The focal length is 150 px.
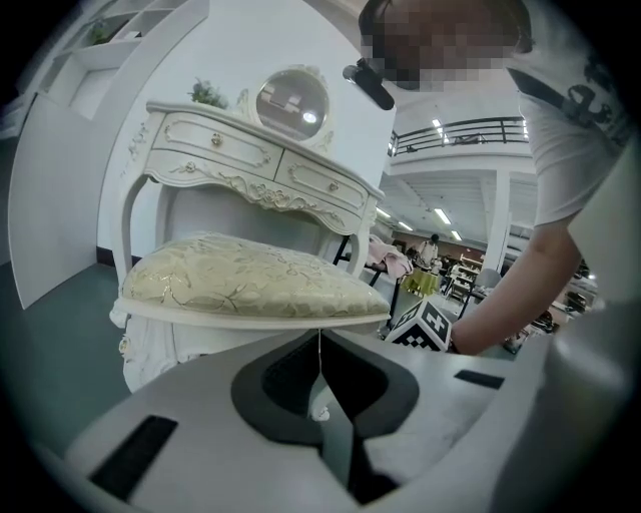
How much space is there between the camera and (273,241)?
92.5 centimetres

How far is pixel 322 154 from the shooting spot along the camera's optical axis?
1.551 ft

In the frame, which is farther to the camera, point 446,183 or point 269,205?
point 446,183

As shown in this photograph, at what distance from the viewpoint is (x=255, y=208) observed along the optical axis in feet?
2.67

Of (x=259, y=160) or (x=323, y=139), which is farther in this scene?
(x=323, y=139)

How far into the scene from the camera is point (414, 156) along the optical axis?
95.40 inches

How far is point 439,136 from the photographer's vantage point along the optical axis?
84.20 inches

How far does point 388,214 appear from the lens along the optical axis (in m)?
4.97

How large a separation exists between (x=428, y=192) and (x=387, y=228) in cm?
235.3

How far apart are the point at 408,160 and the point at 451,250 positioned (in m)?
4.36

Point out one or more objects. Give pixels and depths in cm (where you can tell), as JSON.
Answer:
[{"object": "stool", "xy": [250, 281]}, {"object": "white dressing table", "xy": [260, 170], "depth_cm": 42.4}]

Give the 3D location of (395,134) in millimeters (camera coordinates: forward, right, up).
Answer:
(2858, 1814, 2973)

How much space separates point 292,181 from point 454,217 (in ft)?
17.94

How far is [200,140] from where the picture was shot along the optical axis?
0.29 meters

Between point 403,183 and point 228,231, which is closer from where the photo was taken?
point 228,231

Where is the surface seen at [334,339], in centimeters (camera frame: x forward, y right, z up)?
(9.1, 0.9, -5.3)

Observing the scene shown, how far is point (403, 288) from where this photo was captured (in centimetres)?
292.6

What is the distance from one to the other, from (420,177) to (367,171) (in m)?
2.51
